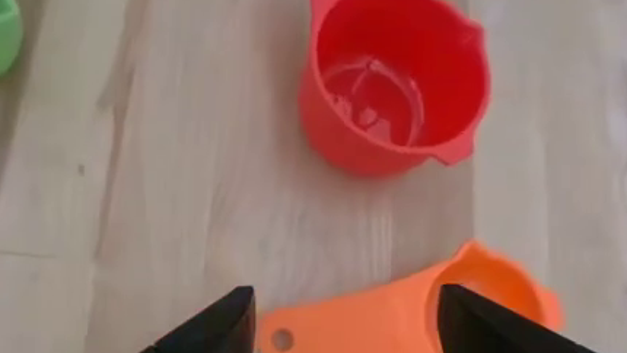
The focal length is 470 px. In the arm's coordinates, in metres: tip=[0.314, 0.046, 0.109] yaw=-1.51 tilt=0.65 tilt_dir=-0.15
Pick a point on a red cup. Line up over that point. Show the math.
Red cup: pixel (395, 72)
Where the gripper would land: (286, 326)
Gap right in the picture: about 0.058 m
Gap up in the picture: about 0.136 m
Picture right, in the arm's axes = (cos(yaw), sin(yaw)) = (cos(-1.51), sin(-1.51)) = (0.061, -0.998)
Picture up, in the arm's axes = (-sin(yaw), cos(yaw)) = (0.998, 0.061)
Move = gap right * picture right + gap up * picture up = 0.058 * (0.061, -0.998) + 0.136 * (0.998, 0.061) = (0.139, -0.050) m
Goal = tip + move = (0.314, 0.046) + (0.139, -0.050) = (0.453, -0.004) m
Length of the move = sqrt(0.139^2 + (-0.050)^2) = 0.148 m
Already lined up (within 0.02 m)? 0.148 >= 0.02, so no
